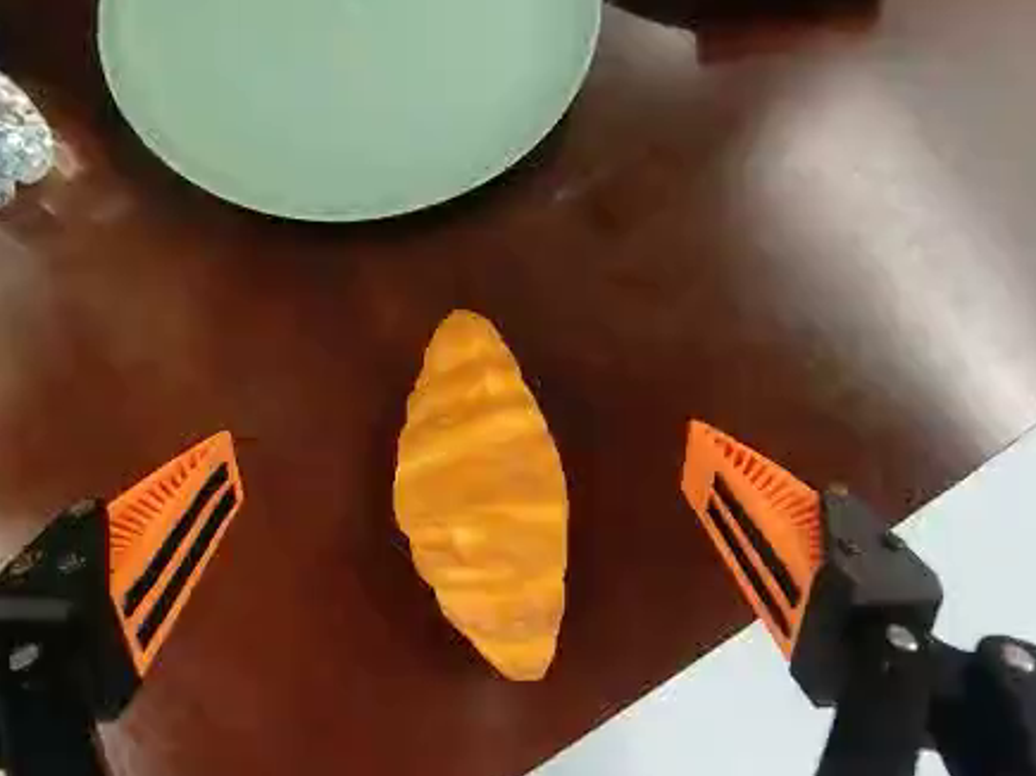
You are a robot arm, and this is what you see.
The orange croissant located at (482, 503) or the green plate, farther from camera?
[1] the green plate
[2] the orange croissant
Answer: 1
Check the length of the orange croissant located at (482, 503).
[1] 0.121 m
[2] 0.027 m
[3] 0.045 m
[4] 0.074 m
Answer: 1
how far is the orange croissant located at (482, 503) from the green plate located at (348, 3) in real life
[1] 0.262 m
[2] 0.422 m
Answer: 1
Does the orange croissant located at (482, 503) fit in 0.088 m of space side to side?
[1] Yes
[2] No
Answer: 1
